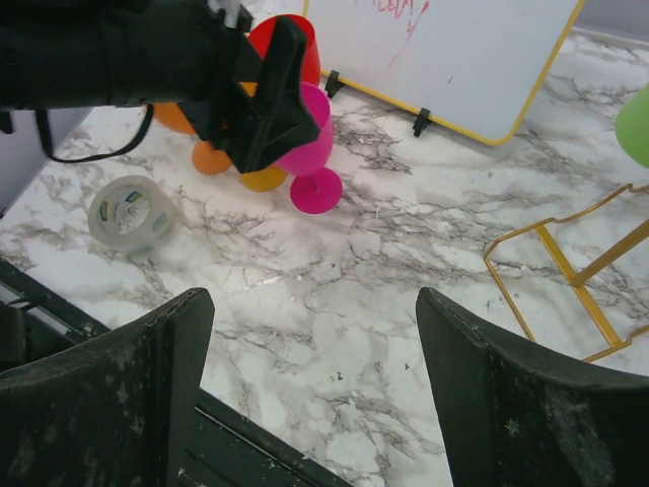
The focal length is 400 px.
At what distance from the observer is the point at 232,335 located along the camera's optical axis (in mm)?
502

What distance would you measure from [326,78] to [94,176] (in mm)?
401

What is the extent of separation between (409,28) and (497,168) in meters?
0.220

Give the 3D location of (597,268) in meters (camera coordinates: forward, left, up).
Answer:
(0.373, -0.256, -0.021)

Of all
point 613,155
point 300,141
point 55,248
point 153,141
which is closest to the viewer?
point 300,141

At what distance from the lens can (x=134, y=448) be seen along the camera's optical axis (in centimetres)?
9.0

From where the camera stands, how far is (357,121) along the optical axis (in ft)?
1.958

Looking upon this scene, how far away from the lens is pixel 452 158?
552mm

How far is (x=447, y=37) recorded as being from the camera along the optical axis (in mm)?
498

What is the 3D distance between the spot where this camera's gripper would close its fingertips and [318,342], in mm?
349

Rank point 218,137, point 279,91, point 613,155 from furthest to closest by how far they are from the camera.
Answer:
point 613,155 → point 218,137 → point 279,91

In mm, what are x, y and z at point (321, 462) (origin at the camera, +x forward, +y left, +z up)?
(436, 6, -238)

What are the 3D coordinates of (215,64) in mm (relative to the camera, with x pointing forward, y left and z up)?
(232, 66, 107)

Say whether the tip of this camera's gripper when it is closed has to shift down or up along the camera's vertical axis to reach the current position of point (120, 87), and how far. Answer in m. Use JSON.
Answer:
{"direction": "up", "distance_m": 0.102}

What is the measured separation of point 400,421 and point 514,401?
1.340 ft

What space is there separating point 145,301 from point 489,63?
541 millimetres

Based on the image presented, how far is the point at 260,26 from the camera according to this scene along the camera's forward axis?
1.528 feet

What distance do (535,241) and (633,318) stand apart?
132 mm

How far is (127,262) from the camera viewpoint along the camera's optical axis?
56.3 centimetres

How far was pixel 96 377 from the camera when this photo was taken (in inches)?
3.01

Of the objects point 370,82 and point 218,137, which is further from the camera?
point 370,82

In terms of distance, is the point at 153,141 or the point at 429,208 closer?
the point at 429,208

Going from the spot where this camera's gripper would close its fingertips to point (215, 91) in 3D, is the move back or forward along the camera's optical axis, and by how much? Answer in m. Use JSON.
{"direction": "forward", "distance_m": 0.089}

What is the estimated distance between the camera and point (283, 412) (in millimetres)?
460

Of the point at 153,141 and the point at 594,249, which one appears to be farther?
the point at 153,141

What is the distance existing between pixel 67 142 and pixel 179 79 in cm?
57.3

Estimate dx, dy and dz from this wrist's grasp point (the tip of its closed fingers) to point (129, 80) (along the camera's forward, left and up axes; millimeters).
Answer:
(56, 98, 106)
